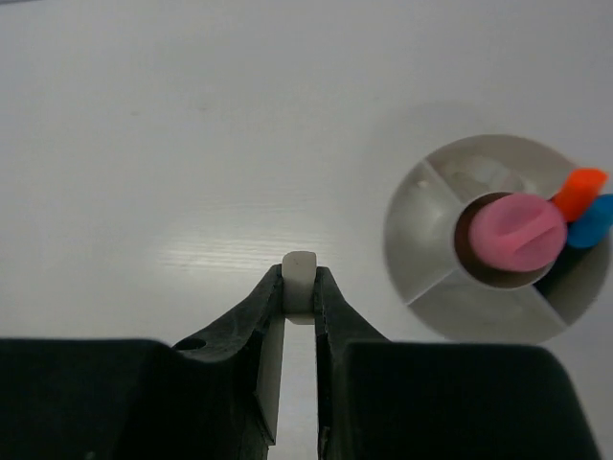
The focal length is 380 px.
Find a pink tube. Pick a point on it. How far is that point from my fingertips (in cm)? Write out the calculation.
Where the fingertips would meet: at (300, 275), depth ≈ 14.9 cm
Pink tube: at (517, 233), depth ≈ 18.9 cm
Ahead = object depth - fingertip depth = 18.9 - 14.9 = 4.0 cm
Right of the fingertips ≈ 10.8 cm
Down from the fingertips ≈ -1.6 cm
Straight-line distance = √(ahead² + right² + down²) = √(4.0² + 10.8² + (-1.6)²) = 11.6 cm
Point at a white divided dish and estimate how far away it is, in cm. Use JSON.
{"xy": [414, 251], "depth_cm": 27.4}
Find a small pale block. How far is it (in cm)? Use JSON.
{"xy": [300, 264], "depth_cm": 13.9}
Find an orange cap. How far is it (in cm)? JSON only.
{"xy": [580, 192], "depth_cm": 23.2}
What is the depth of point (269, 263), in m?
0.374
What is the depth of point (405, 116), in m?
0.359
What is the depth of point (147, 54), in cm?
41.1
